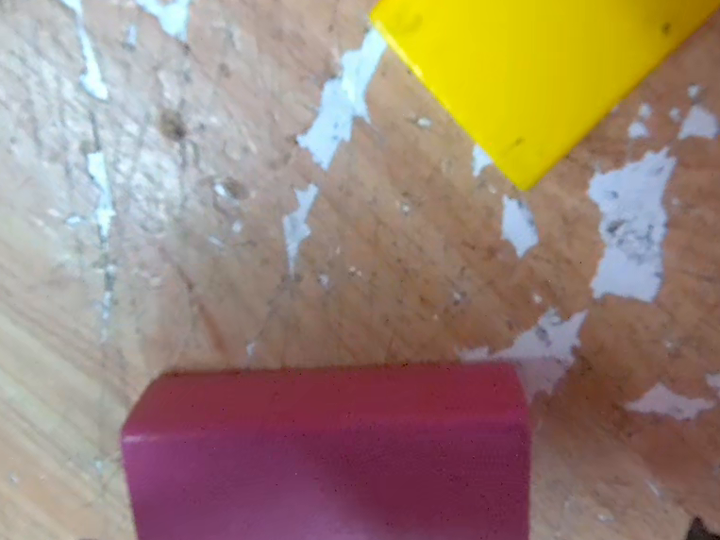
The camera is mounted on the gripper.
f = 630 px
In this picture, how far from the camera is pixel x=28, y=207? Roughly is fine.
approximately 100 millimeters
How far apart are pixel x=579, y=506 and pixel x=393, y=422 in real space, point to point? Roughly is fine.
approximately 44 millimeters
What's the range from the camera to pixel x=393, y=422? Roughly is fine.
approximately 93 millimeters
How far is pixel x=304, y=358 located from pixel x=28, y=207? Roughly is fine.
approximately 48 millimeters
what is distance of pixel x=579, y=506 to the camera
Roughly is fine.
approximately 114 millimeters
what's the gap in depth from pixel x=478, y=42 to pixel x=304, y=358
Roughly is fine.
approximately 33 millimeters
